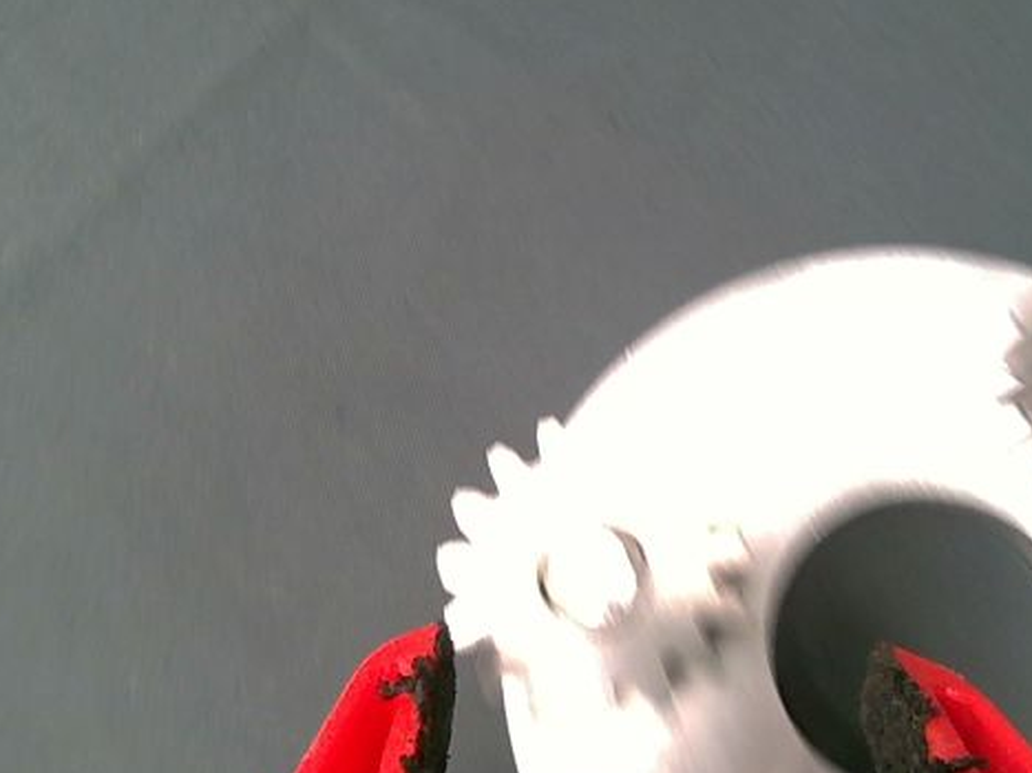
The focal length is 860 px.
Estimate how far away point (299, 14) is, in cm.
17.5
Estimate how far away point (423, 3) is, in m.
0.174
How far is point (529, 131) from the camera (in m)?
0.166
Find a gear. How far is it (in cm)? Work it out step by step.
Pixel: (513, 557)
Edge pixels: (453, 501), (713, 659)
Span in the image = sqrt((713 - 453)**2 + (659 - 501)**2) = 304 px
True span ~ 5.1 cm
Depth = focal length * true span / span in the image = 860 * 5.1 / 304 = 14.4 cm
